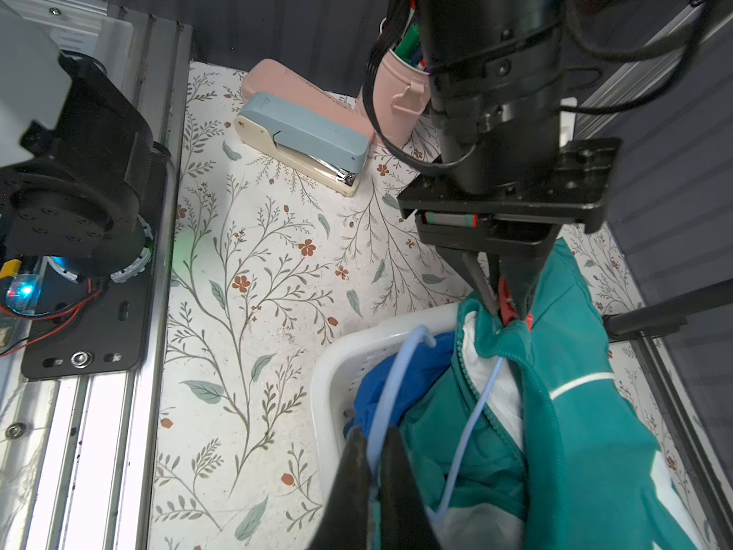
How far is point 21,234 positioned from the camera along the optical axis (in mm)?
171

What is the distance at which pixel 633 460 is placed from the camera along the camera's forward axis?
0.627 feet

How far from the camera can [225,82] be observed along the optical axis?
1.259ft

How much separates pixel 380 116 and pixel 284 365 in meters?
0.31

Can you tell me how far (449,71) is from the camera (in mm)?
122

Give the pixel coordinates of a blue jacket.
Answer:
(423,371)

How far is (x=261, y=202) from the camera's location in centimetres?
34.2

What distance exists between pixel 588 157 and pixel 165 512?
338mm

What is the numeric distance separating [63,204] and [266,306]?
0.538 feet

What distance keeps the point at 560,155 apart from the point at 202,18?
0.47 meters

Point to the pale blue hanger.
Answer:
(387, 385)

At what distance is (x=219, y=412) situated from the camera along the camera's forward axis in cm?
26.0

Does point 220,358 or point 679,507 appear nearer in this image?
point 679,507

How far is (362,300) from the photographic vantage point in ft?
1.12

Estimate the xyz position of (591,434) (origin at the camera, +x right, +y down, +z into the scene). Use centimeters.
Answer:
(15.0, 9.9, 20.1)

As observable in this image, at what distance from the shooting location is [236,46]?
1.427 ft

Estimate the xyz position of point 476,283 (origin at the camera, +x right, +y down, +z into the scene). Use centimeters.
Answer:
(6.9, 0.5, 18.9)

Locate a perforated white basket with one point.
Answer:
[333,362]

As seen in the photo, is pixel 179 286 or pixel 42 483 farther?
pixel 179 286

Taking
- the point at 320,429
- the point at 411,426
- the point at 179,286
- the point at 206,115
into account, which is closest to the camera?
the point at 320,429
